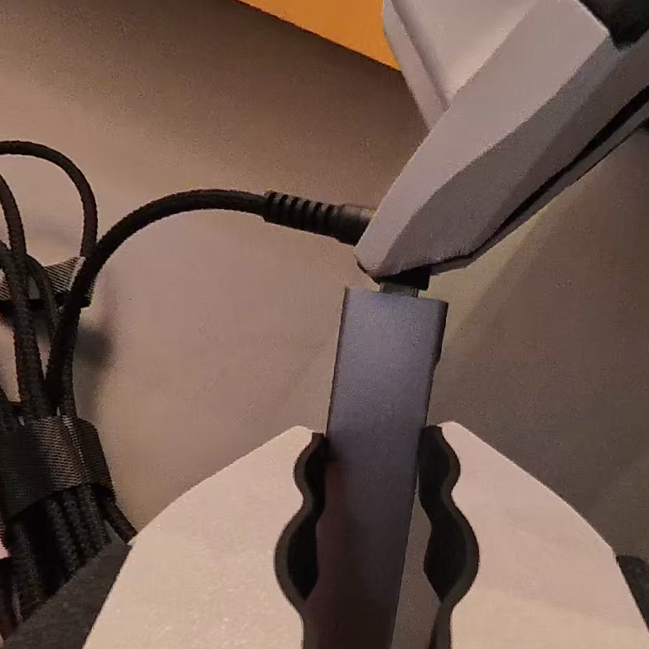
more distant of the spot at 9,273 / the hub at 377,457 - The spot at 9,273
